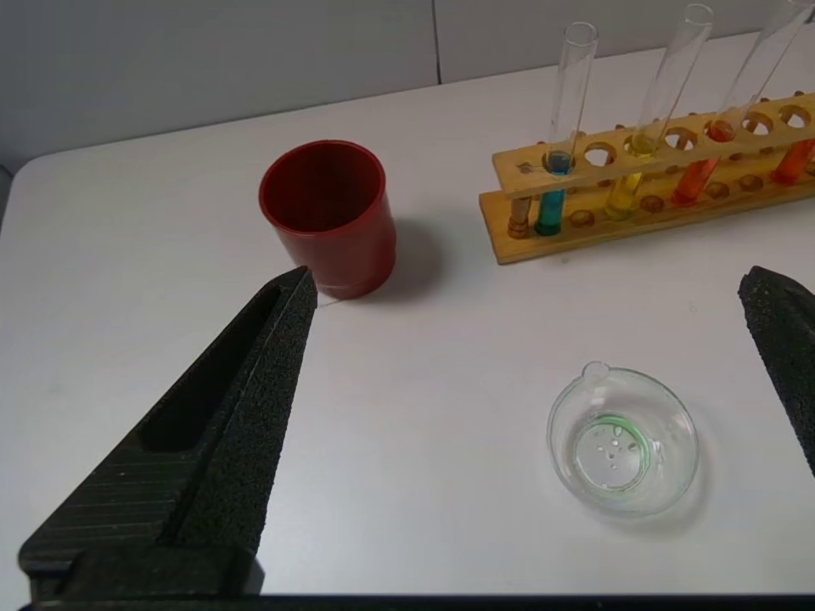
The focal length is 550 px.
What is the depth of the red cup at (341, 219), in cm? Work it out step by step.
Physical span ≈ 11.2 cm
Edges: (296, 148), (382, 283)
Apparent span = √((382 − 296)² + (283 − 148)²) = 160 px
Distance from the camera = focal length × physical span ÷ apparent span = 550 × 11.2 ÷ 160 = 38.5 cm
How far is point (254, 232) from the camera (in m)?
0.45
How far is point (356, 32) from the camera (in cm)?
47.2
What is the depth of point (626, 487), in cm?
34.7
